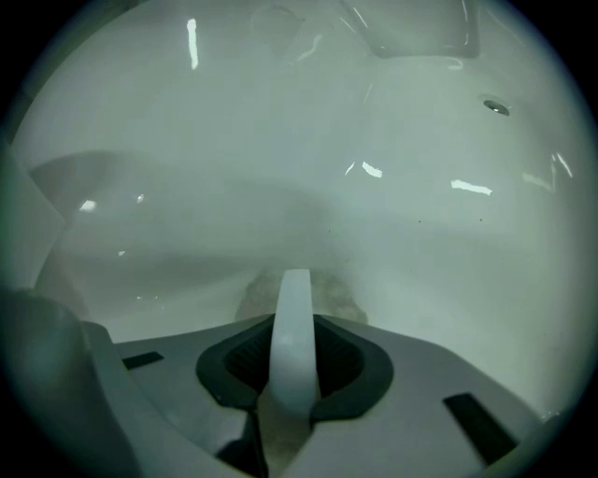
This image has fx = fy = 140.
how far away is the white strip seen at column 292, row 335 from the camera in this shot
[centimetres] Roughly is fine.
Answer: About 8cm.
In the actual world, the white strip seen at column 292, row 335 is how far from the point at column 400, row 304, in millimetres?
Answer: About 120mm.
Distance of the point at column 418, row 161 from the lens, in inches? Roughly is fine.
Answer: About 6in.
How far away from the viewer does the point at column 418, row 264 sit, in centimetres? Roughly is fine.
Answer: About 13cm.
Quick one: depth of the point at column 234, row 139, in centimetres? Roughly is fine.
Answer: About 17cm.
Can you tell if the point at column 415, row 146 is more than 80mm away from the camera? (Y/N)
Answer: Y.
